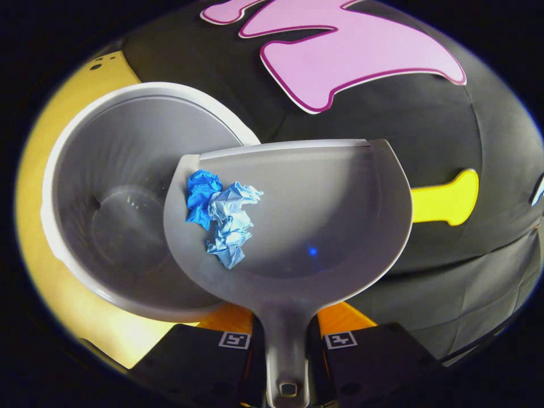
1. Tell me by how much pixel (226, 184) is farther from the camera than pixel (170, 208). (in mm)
About 31 millimetres further away.
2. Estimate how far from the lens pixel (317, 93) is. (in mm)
Roughly 196 millimetres.
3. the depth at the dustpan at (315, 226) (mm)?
156 millimetres or so.
